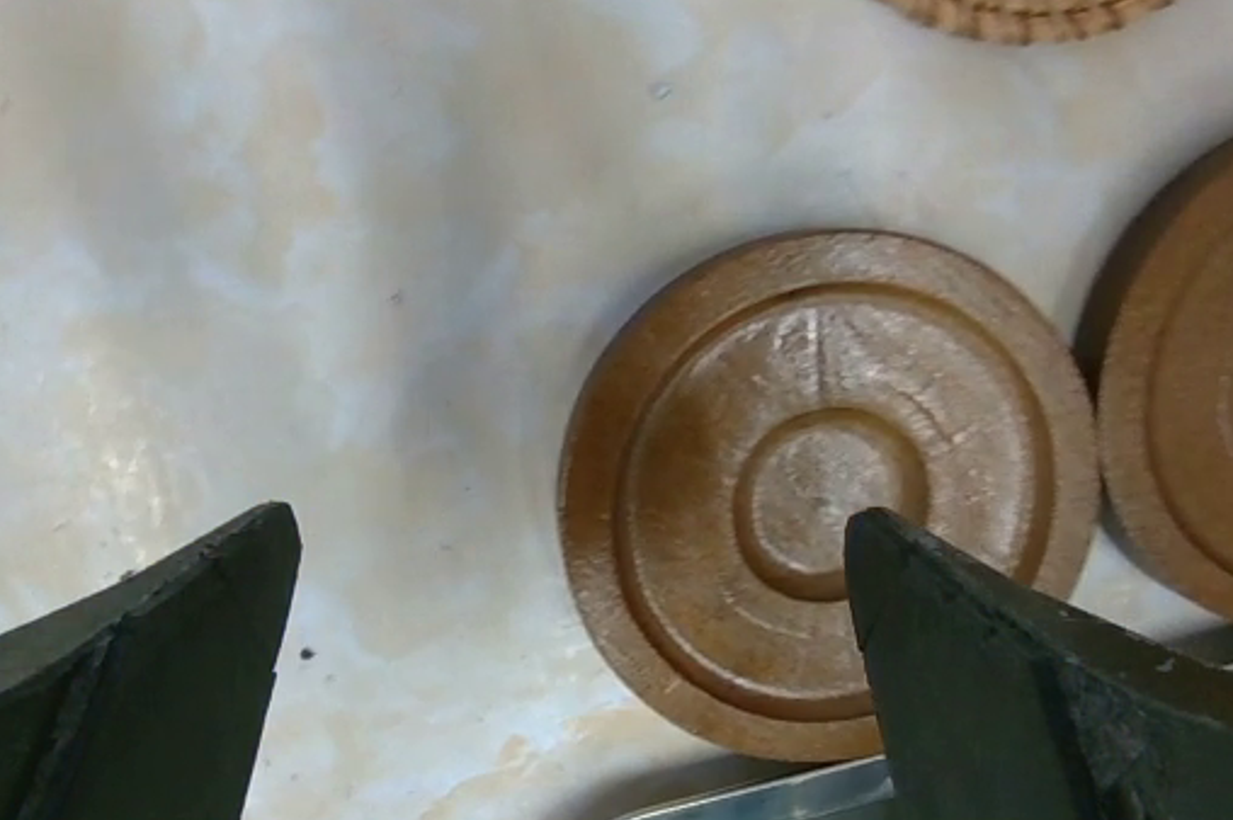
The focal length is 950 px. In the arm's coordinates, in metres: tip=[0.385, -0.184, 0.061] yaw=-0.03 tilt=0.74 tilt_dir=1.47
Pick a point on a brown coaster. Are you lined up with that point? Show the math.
Brown coaster: pixel (826, 374)
Spot straight below the gripper: (562, 487)
Gap right in the picture ~ 0.051 m
Gap up in the picture ~ 0.022 m
Picture right, in the arm's axes = (cos(yaw), sin(yaw)) = (cos(-0.03), sin(-0.03)) = (1.000, -0.030)
Picture up, in the arm's axes = (-sin(yaw), cos(yaw)) = (0.030, 1.000)
Move = gap right * picture right + gap up * picture up = 0.051 * (1.000, -0.030) + 0.022 * (0.030, 1.000) = (0.052, 0.020) m
New position = tip + move = (0.385, -0.184) + (0.052, 0.020) = (0.437, -0.164) m
Length of the move = sqrt(0.052**2 + 0.020**2) = 0.056 m
Lined up (within 0.02 m)? 0.056 >= 0.02, so no
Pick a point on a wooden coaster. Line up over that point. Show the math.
Wooden coaster: pixel (1214, 384)
Spot straight below the gripper: (562, 487)
Gap right in the picture ~ 0.131 m
Gap up in the picture ~ 0.019 m
Picture right, in the arm's axes = (cos(yaw), sin(yaw)) = (cos(-0.03), sin(-0.03)) = (1.000, -0.030)
Picture up, in the arm's axes = (-sin(yaw), cos(yaw)) = (0.030, 1.000)
Move = gap right * picture right + gap up * picture up = 0.131 * (1.000, -0.030) + 0.019 * (0.030, 1.000) = (0.132, 0.015) m
New position = tip + move = (0.385, -0.184) + (0.132, 0.015) = (0.517, -0.169) m
Length of the move = sqrt(0.132**2 + 0.015**2) = 0.133 m
Lined up before the move (within 0.02 m)? 0.133 >= 0.02, so no
